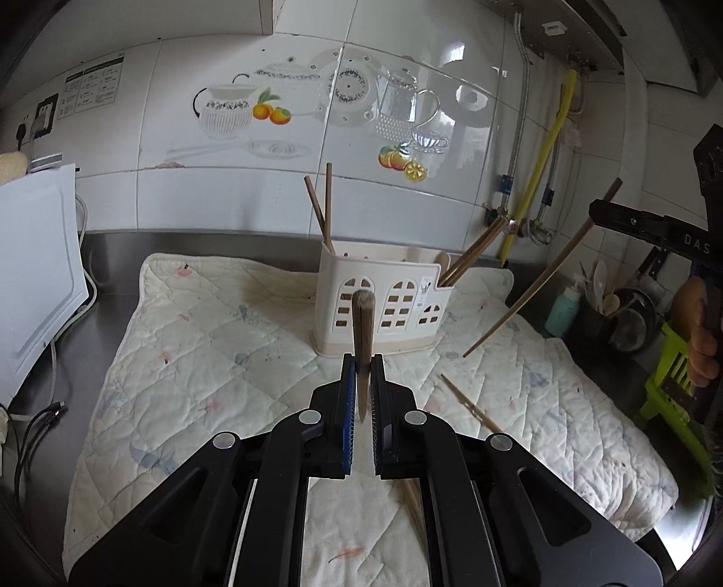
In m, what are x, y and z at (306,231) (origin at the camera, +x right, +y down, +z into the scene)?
(-0.103, -0.107, 0.479)

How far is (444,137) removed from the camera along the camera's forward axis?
1.516ft

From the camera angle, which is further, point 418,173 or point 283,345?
point 418,173

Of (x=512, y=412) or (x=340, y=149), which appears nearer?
(x=512, y=412)

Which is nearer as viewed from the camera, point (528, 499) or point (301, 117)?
point (528, 499)

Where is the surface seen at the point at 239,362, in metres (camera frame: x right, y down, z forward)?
(-0.157, 0.089, 0.319)

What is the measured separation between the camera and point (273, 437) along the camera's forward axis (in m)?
0.063

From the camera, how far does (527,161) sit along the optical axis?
20.83 inches

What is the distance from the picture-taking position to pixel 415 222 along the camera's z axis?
0.530 meters

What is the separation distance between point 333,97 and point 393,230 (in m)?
0.274

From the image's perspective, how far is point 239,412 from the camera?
0.251 metres

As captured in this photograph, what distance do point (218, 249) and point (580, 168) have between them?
2.919 feet

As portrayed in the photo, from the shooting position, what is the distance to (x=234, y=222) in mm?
432

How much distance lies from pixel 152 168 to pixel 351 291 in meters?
0.405

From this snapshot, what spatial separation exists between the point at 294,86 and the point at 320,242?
0.916 ft

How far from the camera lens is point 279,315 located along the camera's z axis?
43.2 cm

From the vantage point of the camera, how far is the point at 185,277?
15.84 inches
